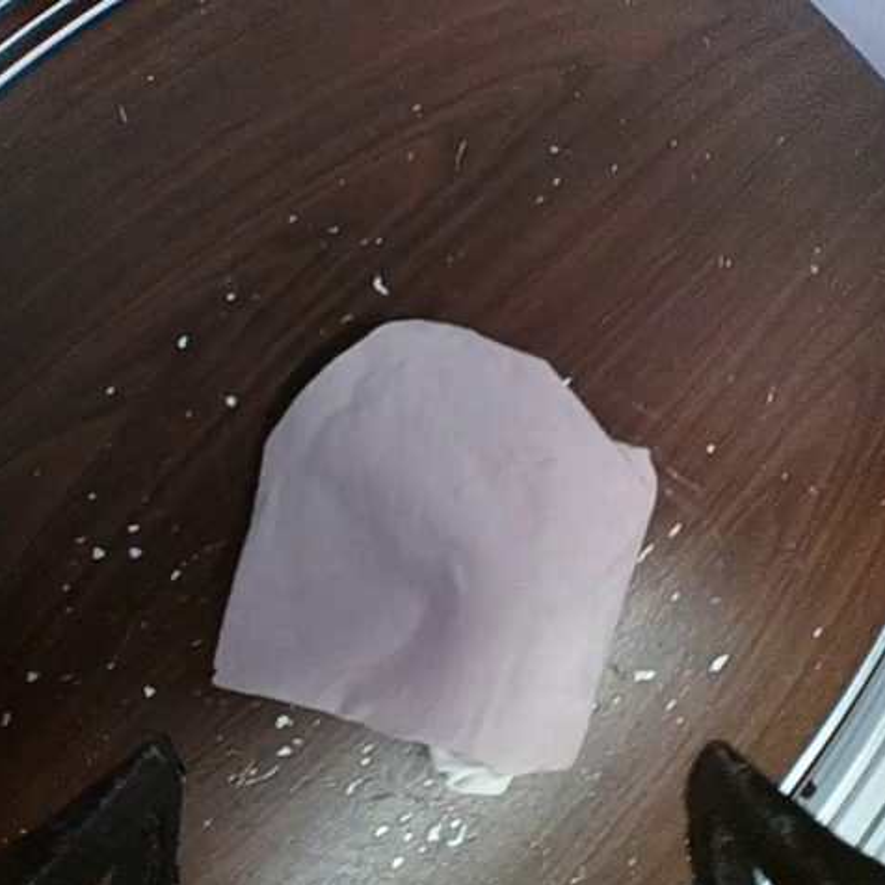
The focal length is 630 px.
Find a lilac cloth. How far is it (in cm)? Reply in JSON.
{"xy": [452, 515], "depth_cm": 16.3}
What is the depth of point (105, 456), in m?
0.177
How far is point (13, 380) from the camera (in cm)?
17.4
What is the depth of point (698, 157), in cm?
23.7
